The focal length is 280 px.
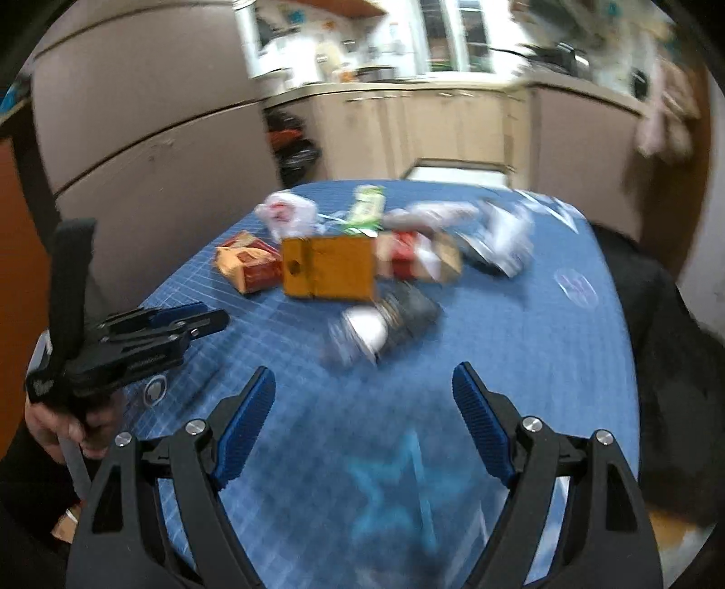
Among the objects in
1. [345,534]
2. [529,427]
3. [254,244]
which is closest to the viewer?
[529,427]

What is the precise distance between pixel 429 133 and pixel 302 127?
62.04 inches

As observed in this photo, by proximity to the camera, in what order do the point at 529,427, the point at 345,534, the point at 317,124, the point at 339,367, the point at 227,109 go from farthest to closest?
the point at 317,124, the point at 227,109, the point at 339,367, the point at 345,534, the point at 529,427

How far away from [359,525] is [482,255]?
23.0cm

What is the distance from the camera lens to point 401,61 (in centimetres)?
194.1

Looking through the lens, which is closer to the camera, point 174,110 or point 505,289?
point 505,289

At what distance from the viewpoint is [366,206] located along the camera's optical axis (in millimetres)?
347

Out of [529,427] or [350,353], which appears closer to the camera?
[529,427]

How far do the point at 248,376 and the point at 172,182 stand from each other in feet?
1.680

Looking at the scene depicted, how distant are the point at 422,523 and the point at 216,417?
0.118 metres

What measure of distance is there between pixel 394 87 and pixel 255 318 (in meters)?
2.011

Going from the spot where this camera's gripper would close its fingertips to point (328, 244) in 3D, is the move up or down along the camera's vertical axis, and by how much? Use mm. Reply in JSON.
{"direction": "up", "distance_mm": 82}

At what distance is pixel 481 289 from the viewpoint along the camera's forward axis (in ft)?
0.767

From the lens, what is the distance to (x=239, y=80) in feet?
1.623

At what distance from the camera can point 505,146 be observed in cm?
174.9

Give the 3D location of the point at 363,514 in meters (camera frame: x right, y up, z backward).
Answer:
(-0.001, -0.117, -0.118)

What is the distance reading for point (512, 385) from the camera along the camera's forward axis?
16.1 cm

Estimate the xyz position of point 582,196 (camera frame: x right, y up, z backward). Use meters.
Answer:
(0.771, 0.362, -0.706)

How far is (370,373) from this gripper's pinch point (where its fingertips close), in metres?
0.063

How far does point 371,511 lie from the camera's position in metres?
0.119

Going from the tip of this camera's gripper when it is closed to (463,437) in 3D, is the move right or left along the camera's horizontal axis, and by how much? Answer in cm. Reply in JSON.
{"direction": "right", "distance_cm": 5.7}

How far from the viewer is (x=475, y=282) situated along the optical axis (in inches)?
9.52

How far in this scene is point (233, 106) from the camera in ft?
1.706

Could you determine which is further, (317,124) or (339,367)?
(317,124)

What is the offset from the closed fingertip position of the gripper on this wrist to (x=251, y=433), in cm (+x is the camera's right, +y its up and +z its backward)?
(-4.0, -1.0, 4.7)

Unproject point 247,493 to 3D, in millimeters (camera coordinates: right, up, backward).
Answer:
(-74, -122, -131)

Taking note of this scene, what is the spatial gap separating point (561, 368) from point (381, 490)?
14.7 cm
